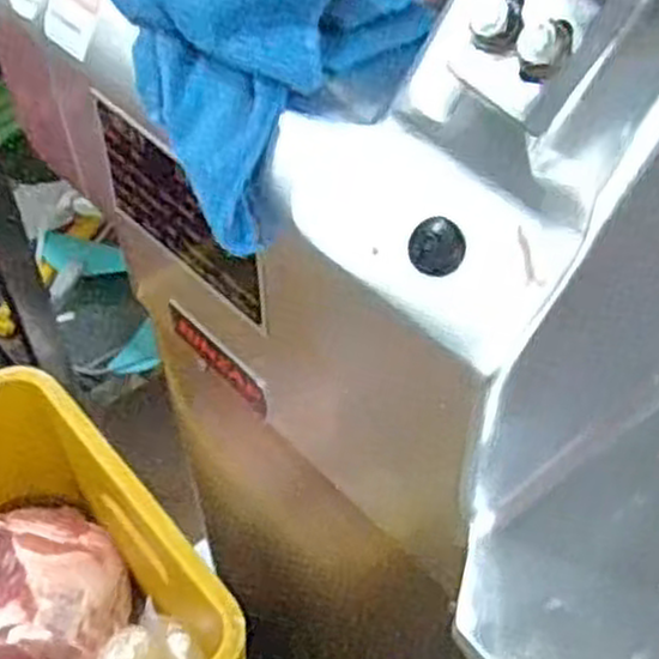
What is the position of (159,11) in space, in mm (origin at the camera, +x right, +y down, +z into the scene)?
(-69, -126, 386)

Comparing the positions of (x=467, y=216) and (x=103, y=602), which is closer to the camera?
(x=467, y=216)

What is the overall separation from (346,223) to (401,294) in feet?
0.12

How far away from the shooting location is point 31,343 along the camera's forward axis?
1.06 meters

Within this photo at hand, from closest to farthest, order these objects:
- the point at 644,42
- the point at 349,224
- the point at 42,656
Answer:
1. the point at 644,42
2. the point at 349,224
3. the point at 42,656

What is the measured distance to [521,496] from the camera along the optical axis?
1.219 ft

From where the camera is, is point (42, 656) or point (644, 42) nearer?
point (644, 42)

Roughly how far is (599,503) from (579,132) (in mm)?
152

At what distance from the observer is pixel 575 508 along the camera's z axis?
372 mm

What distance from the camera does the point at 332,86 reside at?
387mm

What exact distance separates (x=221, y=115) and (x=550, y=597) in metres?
0.23

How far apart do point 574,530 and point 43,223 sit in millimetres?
987

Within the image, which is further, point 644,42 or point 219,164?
point 219,164

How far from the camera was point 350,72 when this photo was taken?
38.7 cm

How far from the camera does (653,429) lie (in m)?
0.40

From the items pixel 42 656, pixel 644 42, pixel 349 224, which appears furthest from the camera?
pixel 42 656

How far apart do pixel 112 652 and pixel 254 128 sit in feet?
1.54

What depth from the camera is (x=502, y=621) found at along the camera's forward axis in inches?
13.44

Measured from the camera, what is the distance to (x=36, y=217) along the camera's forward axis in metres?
1.20

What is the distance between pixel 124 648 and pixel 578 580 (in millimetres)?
438

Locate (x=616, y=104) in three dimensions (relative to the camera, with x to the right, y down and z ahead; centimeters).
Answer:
(9.2, -7.0, 31.0)

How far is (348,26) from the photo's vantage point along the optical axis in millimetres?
384

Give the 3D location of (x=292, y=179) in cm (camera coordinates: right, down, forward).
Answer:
(-1.5, -5.8, 37.1)
